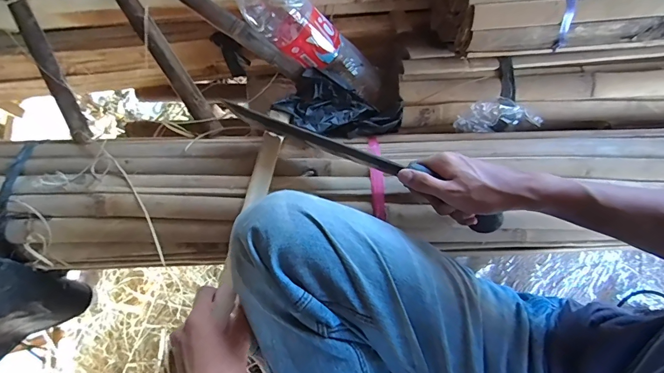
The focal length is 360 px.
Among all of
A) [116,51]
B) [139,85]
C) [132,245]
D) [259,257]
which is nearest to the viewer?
[259,257]

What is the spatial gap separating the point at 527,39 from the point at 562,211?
0.880ft

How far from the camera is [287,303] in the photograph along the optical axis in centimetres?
37.4

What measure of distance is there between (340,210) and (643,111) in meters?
0.54

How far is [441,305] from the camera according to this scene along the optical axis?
41.6 cm

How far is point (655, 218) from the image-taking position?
1.171 ft

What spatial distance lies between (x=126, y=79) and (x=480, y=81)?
615 millimetres

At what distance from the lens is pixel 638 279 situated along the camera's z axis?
591mm

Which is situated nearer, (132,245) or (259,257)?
(259,257)

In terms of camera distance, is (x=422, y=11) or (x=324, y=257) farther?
(x=422, y=11)

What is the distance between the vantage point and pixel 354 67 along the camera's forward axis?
0.61 m

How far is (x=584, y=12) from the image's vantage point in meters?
0.50

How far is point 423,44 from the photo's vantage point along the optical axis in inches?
24.58

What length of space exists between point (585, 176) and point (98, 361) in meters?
1.13

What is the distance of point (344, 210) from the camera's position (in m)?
0.42

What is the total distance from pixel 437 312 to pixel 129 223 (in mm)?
416

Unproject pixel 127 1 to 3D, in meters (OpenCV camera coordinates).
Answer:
(-0.293, -0.266, 0.521)

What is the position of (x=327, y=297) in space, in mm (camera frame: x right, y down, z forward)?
(-5, 117, 383)

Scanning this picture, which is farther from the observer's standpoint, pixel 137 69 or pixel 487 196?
pixel 137 69

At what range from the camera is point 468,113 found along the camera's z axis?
562 mm

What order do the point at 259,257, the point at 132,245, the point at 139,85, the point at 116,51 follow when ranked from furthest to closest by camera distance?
the point at 139,85 → the point at 116,51 → the point at 132,245 → the point at 259,257

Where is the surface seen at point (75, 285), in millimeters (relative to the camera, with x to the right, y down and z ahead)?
(-422, 162, 596)

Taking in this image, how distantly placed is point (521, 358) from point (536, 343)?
0.02 m
